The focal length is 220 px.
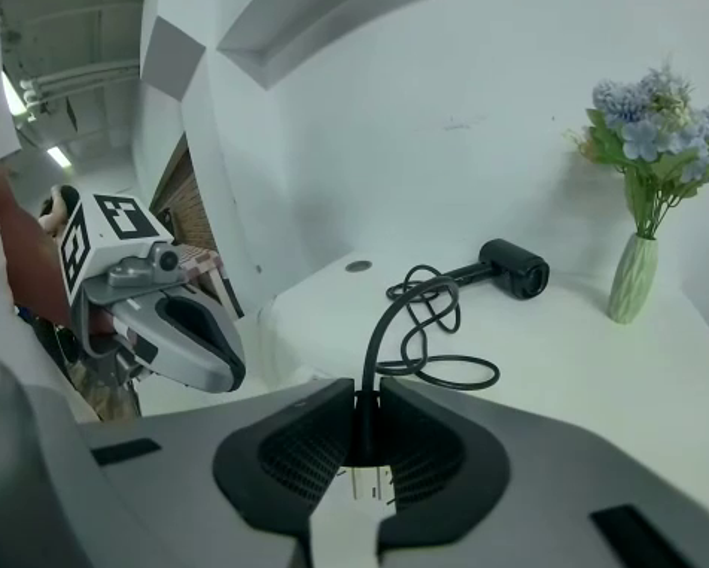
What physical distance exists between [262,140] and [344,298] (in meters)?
0.61

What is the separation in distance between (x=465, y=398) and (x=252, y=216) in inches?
30.08

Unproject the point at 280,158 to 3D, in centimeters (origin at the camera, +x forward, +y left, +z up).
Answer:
(70.0, 26.2, 42.8)

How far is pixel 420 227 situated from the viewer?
20.20 inches

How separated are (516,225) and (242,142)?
791 mm

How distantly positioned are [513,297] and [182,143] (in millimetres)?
1743

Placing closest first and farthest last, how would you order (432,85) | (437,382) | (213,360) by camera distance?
(213,360)
(437,382)
(432,85)

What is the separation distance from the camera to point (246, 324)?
1.402ft

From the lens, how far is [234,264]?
0.89 metres

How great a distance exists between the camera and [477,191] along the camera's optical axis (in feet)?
1.29

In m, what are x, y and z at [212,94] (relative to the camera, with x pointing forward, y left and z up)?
(0.493, 0.445, 0.558)

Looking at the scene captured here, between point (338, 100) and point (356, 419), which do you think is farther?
point (338, 100)

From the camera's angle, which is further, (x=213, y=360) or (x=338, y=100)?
(x=338, y=100)

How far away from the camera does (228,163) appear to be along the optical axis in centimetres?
59.4

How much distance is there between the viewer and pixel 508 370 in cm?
22.0

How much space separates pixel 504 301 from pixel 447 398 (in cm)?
32.5

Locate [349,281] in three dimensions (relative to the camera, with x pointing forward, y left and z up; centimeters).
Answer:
(51.2, 1.2, 0.7)

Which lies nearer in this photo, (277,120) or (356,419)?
(356,419)

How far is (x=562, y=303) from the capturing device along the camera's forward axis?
0.28 metres

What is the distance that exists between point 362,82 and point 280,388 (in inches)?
25.03

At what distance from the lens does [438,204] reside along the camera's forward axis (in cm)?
46.0

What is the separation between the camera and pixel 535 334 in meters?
0.25

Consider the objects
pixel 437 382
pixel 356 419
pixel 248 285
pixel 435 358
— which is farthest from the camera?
pixel 248 285
